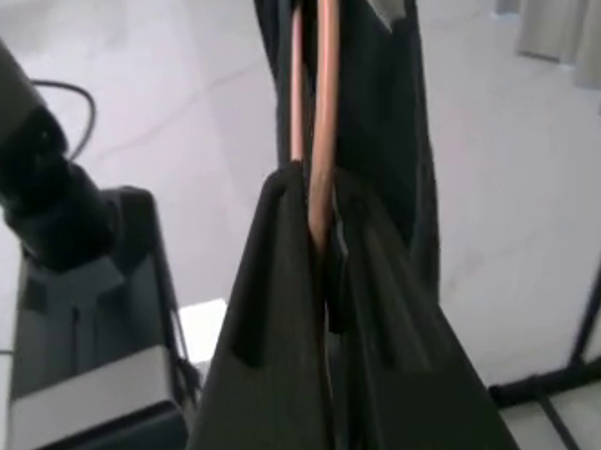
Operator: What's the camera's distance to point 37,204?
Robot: 0.5 m.
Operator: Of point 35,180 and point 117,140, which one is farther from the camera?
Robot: Point 117,140.
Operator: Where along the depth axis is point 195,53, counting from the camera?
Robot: 2.3 m.
